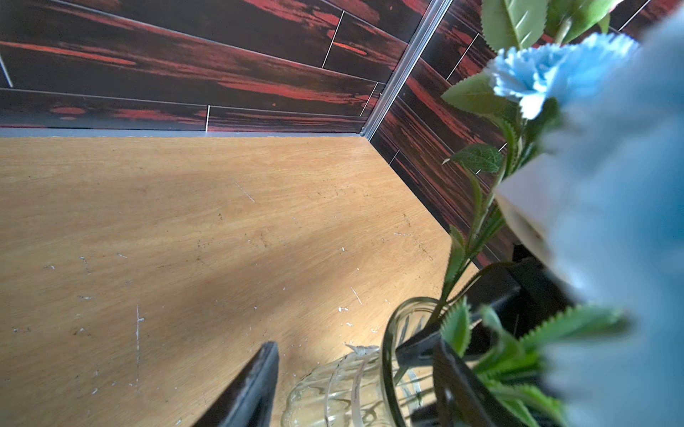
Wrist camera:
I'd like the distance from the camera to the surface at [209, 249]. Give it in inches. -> about 13.2in
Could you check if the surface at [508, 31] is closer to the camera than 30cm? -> yes
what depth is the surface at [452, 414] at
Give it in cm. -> about 8.0cm
